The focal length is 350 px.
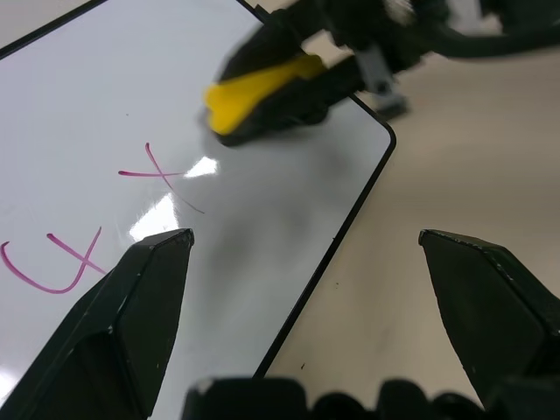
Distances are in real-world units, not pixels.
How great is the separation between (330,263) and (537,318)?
136 millimetres

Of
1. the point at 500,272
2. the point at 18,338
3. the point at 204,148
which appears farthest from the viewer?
the point at 204,148

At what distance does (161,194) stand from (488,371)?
0.150 m

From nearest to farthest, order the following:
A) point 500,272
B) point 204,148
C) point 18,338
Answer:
point 500,272 → point 18,338 → point 204,148

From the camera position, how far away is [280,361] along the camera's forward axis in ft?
0.550

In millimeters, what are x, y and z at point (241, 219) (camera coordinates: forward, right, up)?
(183, -21, -4)

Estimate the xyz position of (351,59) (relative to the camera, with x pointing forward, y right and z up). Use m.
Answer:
(0.146, 0.030, 0.065)

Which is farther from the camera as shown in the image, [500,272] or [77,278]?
[77,278]

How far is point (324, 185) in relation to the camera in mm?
207

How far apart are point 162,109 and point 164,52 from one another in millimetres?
41

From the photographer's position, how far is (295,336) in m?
0.174

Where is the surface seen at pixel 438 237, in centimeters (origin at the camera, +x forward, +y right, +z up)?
(9.6, 4.4, -0.7)

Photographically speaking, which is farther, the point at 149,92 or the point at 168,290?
the point at 149,92

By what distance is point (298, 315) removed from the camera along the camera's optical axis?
0.178 m

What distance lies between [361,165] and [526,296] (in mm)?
165

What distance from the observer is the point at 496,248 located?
3.04 inches

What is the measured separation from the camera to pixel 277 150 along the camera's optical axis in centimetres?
20.4

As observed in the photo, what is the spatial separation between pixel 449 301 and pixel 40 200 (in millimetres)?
165

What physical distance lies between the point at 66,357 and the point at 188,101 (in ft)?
0.552

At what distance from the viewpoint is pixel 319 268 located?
188 mm

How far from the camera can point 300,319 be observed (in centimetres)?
17.8

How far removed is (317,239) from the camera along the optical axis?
19.5cm

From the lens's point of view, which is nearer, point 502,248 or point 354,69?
point 502,248
